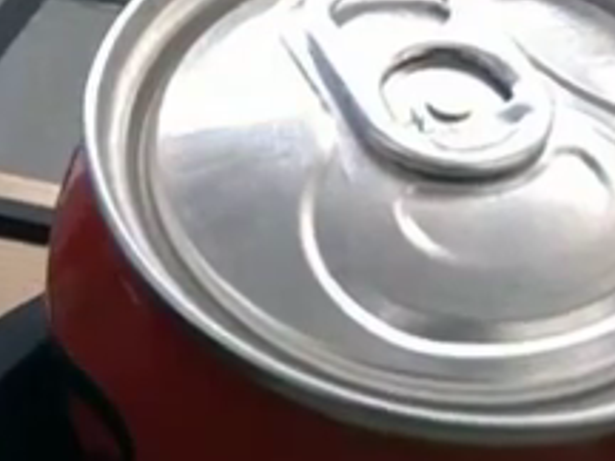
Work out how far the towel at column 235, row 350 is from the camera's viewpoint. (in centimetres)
not found

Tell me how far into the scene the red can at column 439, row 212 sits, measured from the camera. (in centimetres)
7.0 centimeters

